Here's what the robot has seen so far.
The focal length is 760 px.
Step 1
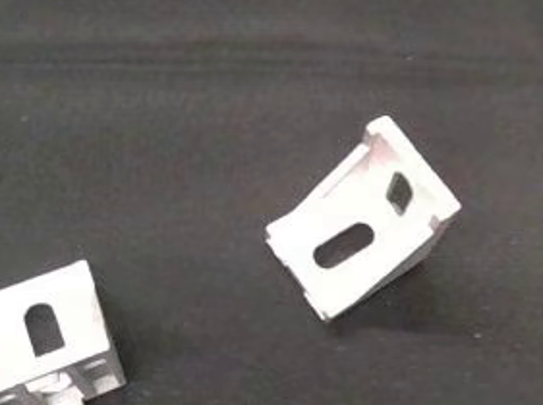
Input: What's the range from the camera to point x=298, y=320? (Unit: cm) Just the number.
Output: 23.0
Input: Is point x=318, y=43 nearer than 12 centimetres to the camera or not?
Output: Nope.
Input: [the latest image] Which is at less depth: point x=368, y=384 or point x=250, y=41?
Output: point x=368, y=384
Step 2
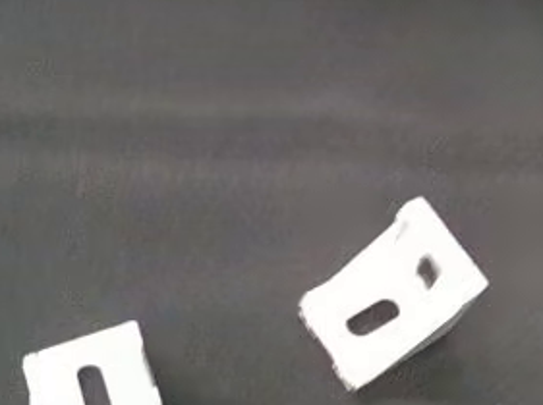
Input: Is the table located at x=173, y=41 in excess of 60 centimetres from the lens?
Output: Nope.
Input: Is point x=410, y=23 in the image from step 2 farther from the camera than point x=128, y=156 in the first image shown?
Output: Yep.
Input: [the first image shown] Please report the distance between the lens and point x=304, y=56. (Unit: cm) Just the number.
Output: 27.0
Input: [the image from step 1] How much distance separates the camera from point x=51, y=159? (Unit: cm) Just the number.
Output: 24.7
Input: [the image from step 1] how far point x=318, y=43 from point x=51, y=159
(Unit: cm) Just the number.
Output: 10.1
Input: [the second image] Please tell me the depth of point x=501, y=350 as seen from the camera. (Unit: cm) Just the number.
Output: 25.4
